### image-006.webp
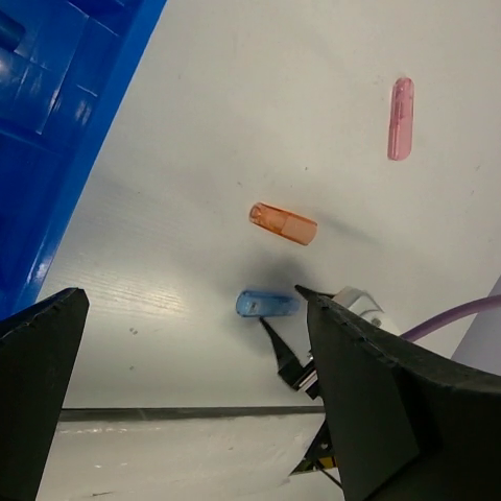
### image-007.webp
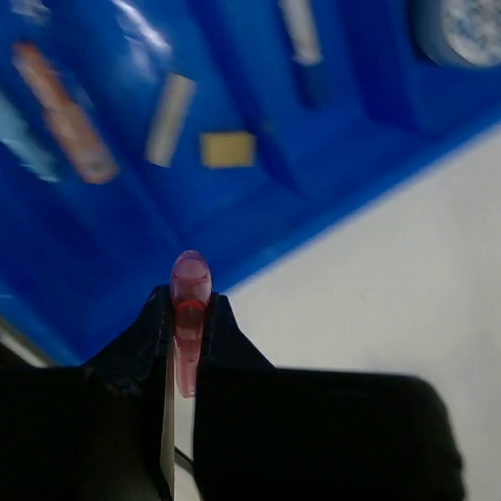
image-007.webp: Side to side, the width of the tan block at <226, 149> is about 2.3 cm.
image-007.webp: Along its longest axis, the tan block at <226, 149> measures 3.7 cm.
